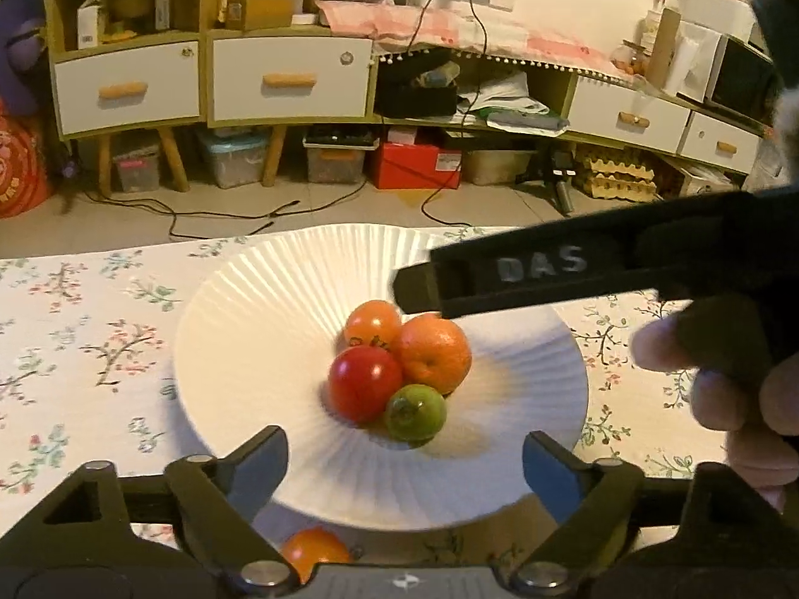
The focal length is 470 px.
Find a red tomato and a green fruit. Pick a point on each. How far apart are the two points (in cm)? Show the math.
Red tomato: at (364, 382), depth ≈ 22.0 cm
Green fruit: at (415, 413), depth ≈ 21.0 cm
Difference across the image ≈ 2.7 cm
Depth difference = 22.0 − 21.0 = 1.0 cm
Straight-line distance = √(difference across the image² + depth difference²) = √(2.7² + 1.0²) = 2.9 cm
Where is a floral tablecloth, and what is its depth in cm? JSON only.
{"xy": [41, 351], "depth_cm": 23.6}
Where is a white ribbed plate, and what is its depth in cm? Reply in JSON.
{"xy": [268, 338], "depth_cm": 24.9}
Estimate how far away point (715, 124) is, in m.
1.21
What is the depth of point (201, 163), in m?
1.08
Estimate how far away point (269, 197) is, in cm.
107.4
